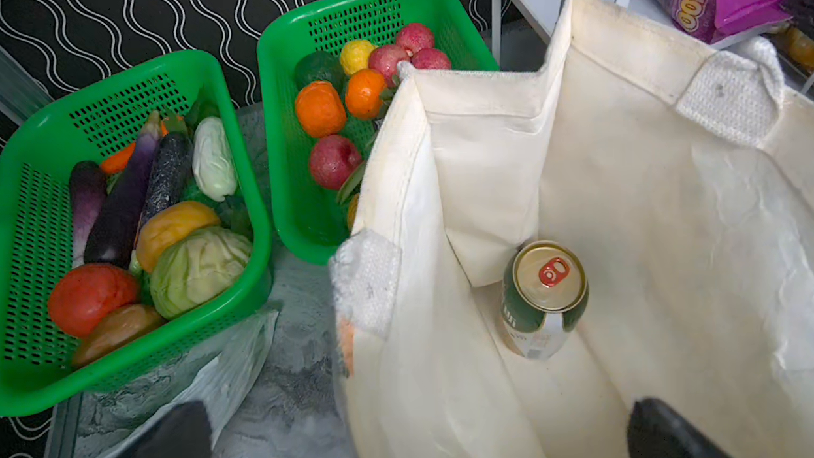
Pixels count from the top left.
<question>Which side of the green can at pixel (x=544, y=298), right or left in the image, would need padding to protect it from a sideways knock against the cream tote at pixel (x=688, y=230)?</question>
<answer>Right</answer>
<question>Suppose the green can at pixel (x=544, y=298) is rotated so it points at the cream tote at pixel (x=688, y=230). Does it then point left or right in the camera's view?</question>
<answer>Right</answer>
